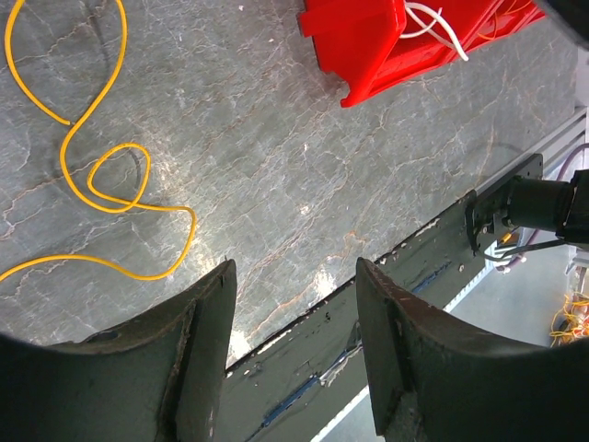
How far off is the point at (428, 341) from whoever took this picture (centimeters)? About 6.7 centimeters.
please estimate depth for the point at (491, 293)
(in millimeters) About 500 millimeters.
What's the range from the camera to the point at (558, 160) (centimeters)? About 57.6 centimeters.
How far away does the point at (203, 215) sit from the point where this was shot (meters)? About 0.222 meters.
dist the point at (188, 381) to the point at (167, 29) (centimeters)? About 18.3 centimeters.
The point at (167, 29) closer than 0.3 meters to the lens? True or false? True.
